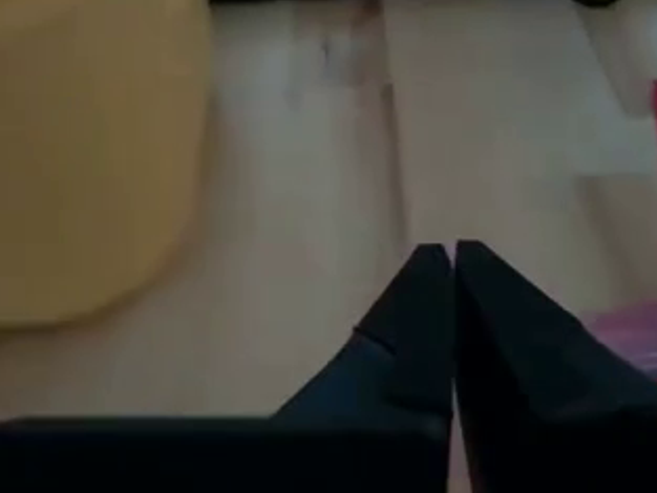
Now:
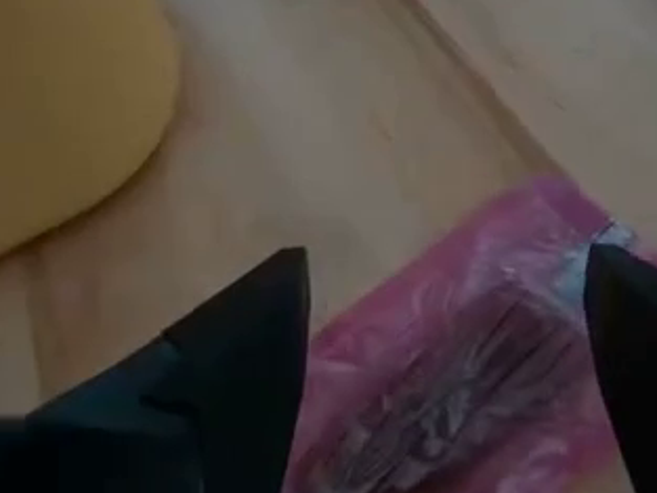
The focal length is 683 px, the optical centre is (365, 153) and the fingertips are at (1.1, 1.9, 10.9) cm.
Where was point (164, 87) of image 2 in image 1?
[167, 237]
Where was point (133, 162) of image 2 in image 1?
[120, 287]
